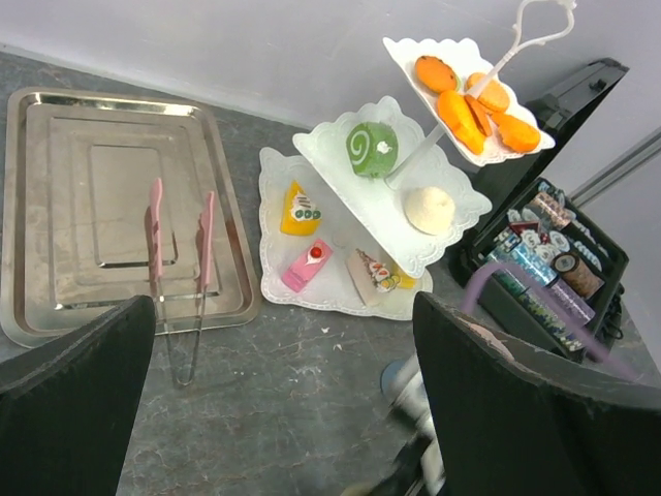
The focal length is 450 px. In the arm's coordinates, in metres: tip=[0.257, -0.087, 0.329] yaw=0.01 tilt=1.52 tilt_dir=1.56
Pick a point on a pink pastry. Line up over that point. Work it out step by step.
Pink pastry: pixel (312, 258)
Going straight down, the gripper lands at: (155, 471)
Error right in the picture ≈ 0.137 m
Error up in the picture ≈ 0.232 m
Picture right, in the arm's axes = (cos(yaw), sin(yaw)) = (cos(0.01), sin(0.01)) = (1.000, 0.010)
Picture up, in the arm's axes = (-sin(yaw), cos(yaw)) = (-0.010, 1.000)
Move = error right * picture right + error up * picture up = 0.137 * (1.000, 0.010) + 0.232 * (-0.010, 1.000) = (0.135, 0.233) m
Goal = tip + move = (0.257, -0.087) + (0.135, 0.233) = (0.392, 0.146) m
Distance to move = sqrt(0.135^2 + 0.233^2) = 0.269 m
Lined up before moving (within 0.02 m)? 0.269 >= 0.02, so no
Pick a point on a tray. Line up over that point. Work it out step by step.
Tray: pixel (327, 293)
Going straight down, the gripper lands at: (155, 471)
Error right in the picture ≈ 0.173 m
Error up in the picture ≈ 0.210 m
Picture right, in the arm's axes = (cos(yaw), sin(yaw)) = (cos(0.01), sin(0.01)) = (1.000, 0.010)
Picture up, in the arm's axes = (-sin(yaw), cos(yaw)) = (-0.010, 1.000)
Move = error right * picture right + error up * picture up = 0.173 * (1.000, 0.010) + 0.210 * (-0.010, 1.000) = (0.171, 0.212) m
Goal = tip + move = (0.257, -0.087) + (0.171, 0.212) = (0.428, 0.125) m
Distance to move = sqrt(0.171^2 + 0.212^2) = 0.272 m
Lined up before moving (within 0.02 m)? 0.272 >= 0.02, so no
